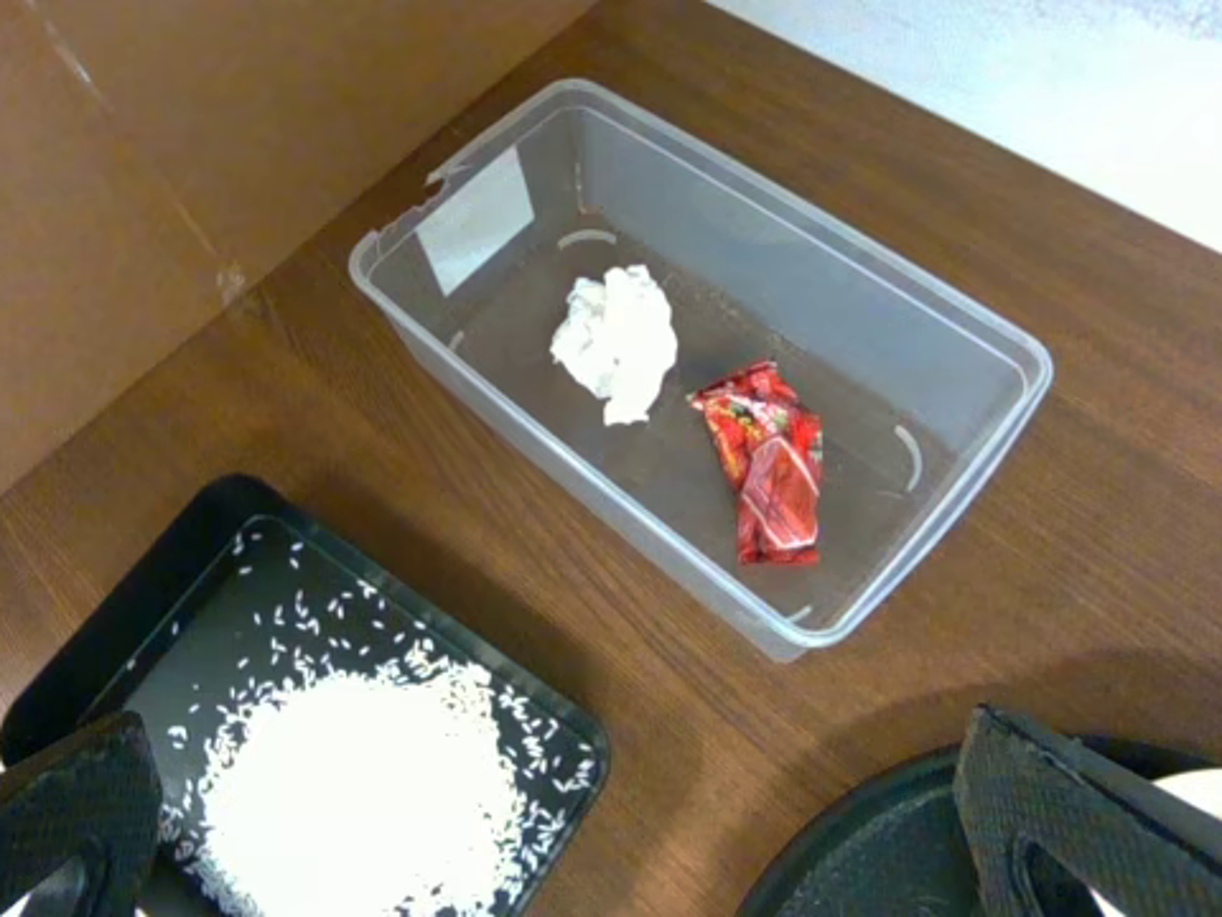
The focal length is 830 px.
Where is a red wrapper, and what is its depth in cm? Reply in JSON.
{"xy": [762, 429], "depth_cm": 44.1}
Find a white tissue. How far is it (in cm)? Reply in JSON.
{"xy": [617, 334], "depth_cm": 48.4}
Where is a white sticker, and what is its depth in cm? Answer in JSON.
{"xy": [487, 215], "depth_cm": 50.8}
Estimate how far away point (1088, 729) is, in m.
0.39
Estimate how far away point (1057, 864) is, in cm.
7.9
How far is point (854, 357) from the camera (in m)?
0.47
